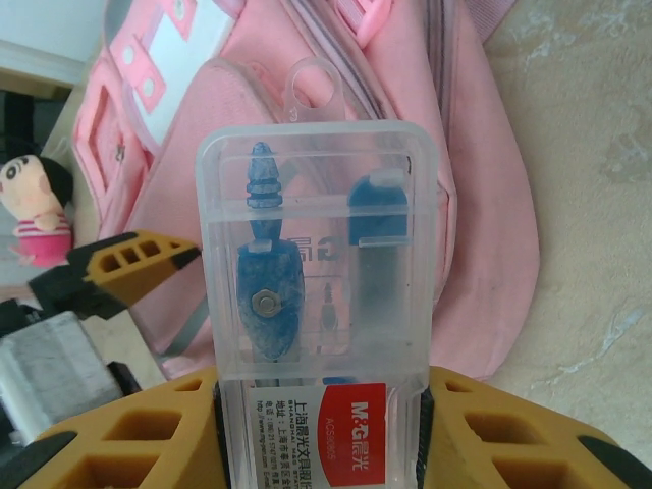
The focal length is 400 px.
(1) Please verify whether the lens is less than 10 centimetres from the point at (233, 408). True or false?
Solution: true
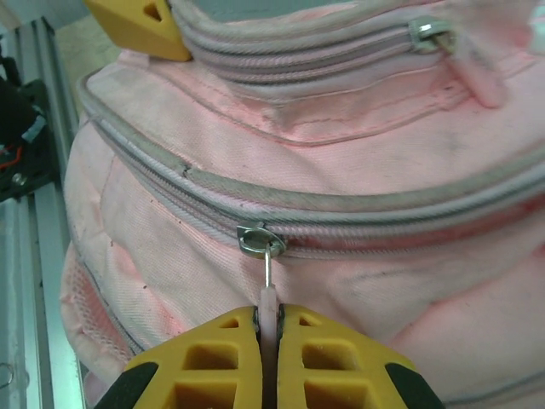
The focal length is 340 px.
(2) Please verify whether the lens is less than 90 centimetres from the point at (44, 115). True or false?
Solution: true
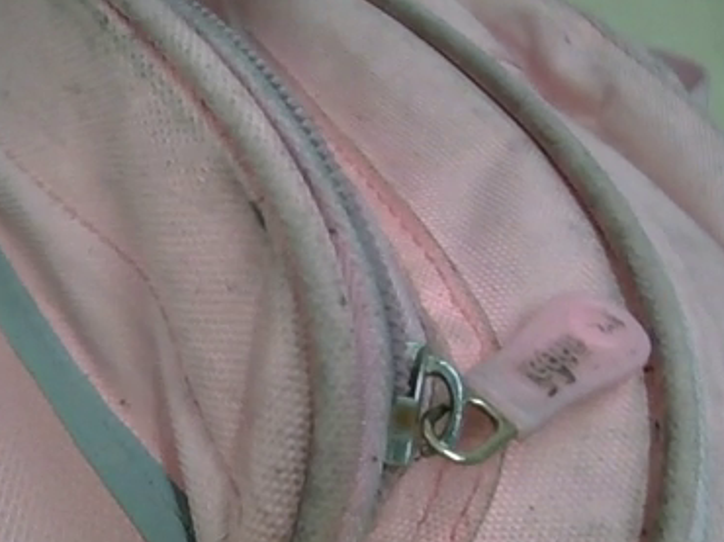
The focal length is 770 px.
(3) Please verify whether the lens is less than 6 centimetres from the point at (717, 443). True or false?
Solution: false
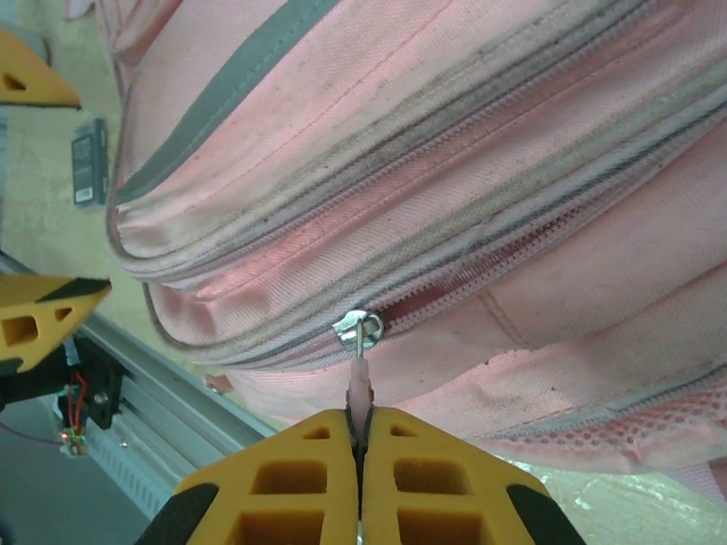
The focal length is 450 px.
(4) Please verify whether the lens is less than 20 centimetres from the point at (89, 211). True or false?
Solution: false
